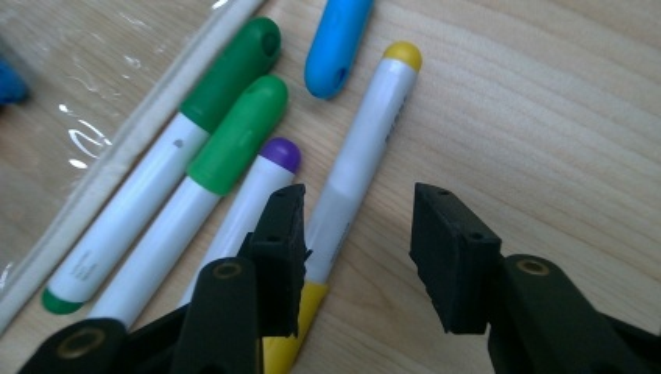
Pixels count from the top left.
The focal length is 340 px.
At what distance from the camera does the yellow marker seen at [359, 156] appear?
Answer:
around 11.8cm
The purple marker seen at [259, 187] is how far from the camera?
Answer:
around 11.9cm
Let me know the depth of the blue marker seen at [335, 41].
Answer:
around 11.8cm
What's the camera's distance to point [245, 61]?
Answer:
around 12.2cm
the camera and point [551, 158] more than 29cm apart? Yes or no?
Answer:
no
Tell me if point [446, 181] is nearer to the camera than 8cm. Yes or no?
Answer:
no
